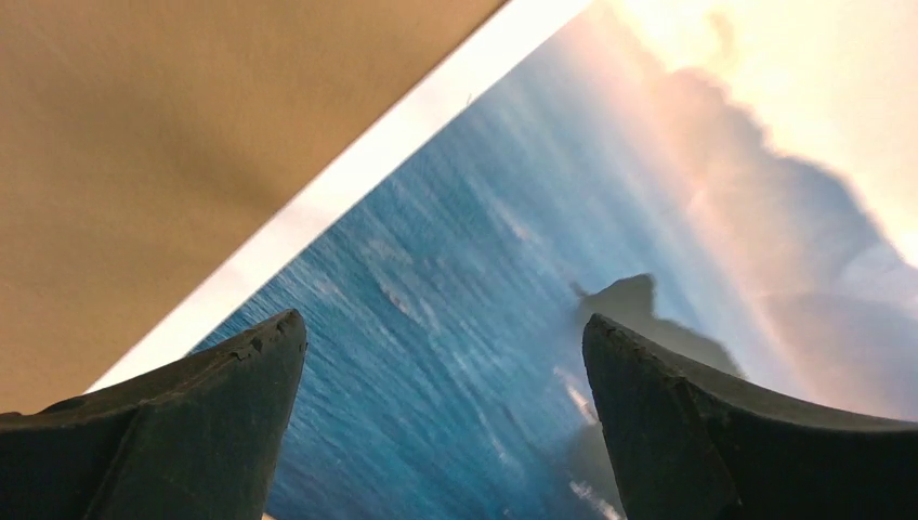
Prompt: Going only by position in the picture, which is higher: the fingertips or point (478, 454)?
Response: In the picture, the fingertips appear higher than point (478, 454).

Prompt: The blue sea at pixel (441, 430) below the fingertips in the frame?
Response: Yes.

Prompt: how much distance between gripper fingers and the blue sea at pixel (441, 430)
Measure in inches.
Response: Something like 6 inches.

